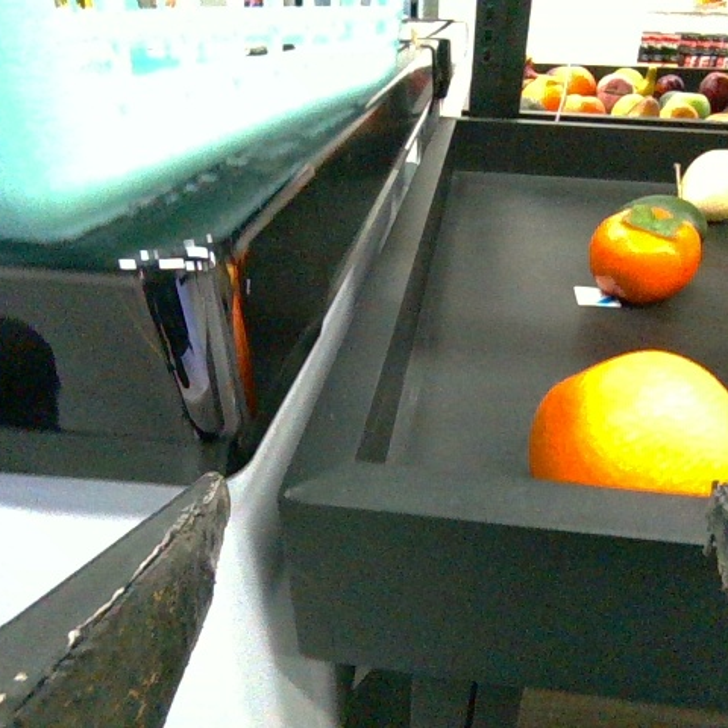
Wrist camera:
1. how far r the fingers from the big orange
~14 cm.
